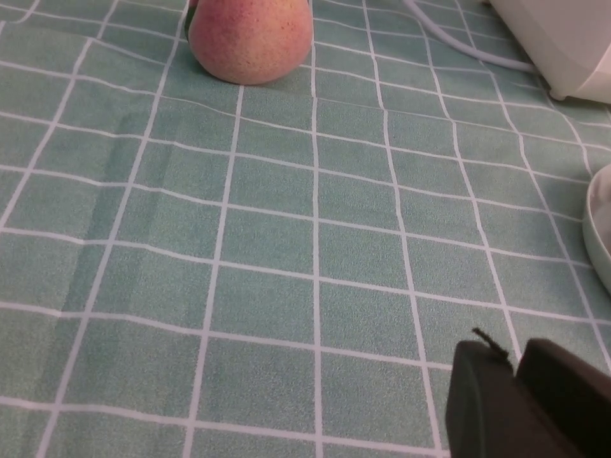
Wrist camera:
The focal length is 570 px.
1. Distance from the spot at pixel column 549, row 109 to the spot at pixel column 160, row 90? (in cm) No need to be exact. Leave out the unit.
31
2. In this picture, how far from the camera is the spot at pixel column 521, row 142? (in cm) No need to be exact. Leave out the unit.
42
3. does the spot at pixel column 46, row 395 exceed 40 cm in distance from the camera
Nope
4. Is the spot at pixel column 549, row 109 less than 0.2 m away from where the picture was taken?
Nope
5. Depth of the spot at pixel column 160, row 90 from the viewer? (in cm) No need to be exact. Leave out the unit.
33
